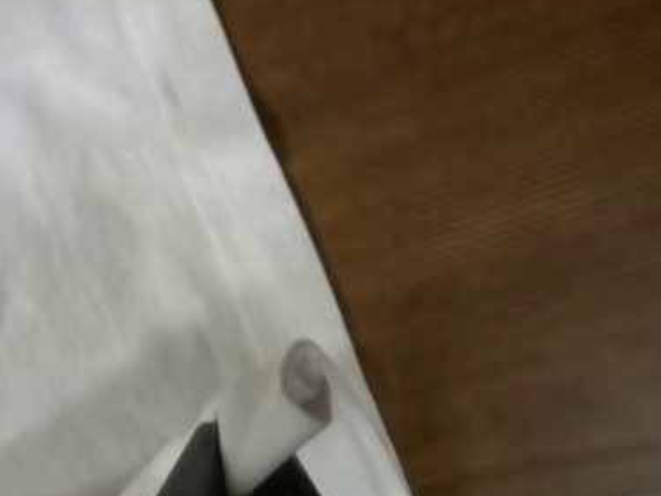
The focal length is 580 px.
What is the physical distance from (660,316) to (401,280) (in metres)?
0.062

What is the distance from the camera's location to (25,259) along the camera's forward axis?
0.156m

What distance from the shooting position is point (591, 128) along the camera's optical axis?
0.152m

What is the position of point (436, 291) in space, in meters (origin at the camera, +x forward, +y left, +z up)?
(0.154, -0.027, -0.011)

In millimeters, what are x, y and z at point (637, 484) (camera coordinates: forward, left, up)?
(153, -74, -58)

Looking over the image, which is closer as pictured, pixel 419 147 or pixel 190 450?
pixel 190 450

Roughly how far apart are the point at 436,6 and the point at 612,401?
0.109 metres

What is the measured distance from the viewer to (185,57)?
0.507 ft

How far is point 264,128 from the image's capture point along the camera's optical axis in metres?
0.154

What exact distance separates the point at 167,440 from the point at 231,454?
0.085 m

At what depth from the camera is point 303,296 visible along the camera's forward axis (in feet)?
0.504

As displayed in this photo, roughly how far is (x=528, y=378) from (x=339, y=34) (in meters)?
0.101

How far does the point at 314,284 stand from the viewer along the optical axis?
154mm

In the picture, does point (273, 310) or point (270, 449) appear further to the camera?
point (273, 310)

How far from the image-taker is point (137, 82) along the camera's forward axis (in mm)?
155

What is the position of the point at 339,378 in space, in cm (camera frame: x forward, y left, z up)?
(15.4, -0.2, -3.4)

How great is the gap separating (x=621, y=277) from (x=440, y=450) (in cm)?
6.2

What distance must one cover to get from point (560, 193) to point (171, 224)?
0.332ft

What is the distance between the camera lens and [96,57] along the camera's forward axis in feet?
0.509

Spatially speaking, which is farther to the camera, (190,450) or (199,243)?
(199,243)

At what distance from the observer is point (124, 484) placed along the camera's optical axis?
0.510 feet
